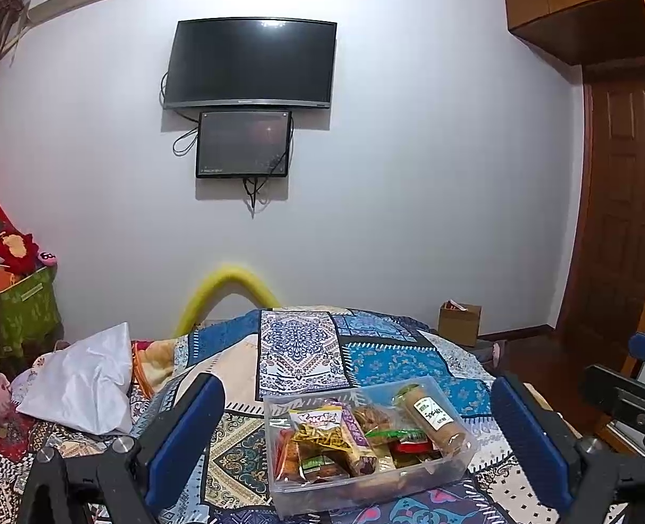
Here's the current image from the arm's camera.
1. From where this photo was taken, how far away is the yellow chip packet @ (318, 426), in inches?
Looks like 13.4 inches.
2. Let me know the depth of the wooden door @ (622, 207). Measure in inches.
About 50.8 inches from the camera.
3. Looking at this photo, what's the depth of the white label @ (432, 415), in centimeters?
Approximately 34.7 centimeters.
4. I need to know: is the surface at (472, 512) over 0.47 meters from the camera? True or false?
False.
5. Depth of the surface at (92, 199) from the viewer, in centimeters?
Approximately 123.1 centimeters.
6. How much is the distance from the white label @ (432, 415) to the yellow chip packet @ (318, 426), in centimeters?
13.9 centimeters
